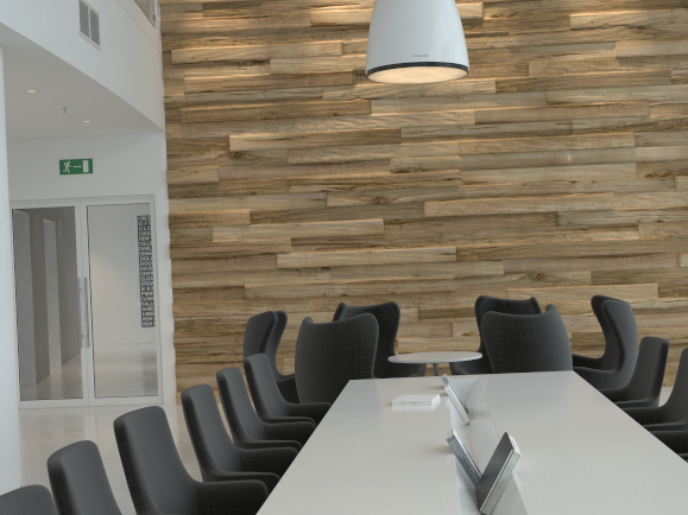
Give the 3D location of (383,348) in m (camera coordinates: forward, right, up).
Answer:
(10.30, 0.39, -0.89)

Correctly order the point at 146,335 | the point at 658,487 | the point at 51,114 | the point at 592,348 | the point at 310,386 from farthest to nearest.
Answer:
the point at 146,335 → the point at 592,348 → the point at 51,114 → the point at 310,386 → the point at 658,487

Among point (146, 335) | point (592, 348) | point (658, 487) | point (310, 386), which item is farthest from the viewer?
point (146, 335)

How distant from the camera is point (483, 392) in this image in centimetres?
609

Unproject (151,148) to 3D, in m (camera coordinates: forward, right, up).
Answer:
(12.16, -2.17, 1.23)

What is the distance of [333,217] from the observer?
39.0 ft

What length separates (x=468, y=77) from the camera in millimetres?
11716

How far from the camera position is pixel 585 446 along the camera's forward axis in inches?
166

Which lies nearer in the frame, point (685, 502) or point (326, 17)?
point (685, 502)

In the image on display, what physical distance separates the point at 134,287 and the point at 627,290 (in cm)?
559

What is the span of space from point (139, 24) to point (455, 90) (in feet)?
11.3

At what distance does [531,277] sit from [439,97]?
2.26 m

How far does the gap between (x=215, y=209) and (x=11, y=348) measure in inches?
197

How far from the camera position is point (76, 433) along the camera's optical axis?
10.3 metres

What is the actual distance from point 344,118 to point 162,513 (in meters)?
8.30

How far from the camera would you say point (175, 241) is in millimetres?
12124

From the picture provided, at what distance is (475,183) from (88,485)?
869cm

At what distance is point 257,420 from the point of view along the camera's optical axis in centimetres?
598

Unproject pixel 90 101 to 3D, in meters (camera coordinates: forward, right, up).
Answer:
(9.85, -2.30, 1.43)

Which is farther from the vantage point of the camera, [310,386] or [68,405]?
[68,405]

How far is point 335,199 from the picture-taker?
38.9 ft

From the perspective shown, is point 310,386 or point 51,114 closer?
point 310,386

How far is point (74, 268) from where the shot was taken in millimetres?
12395
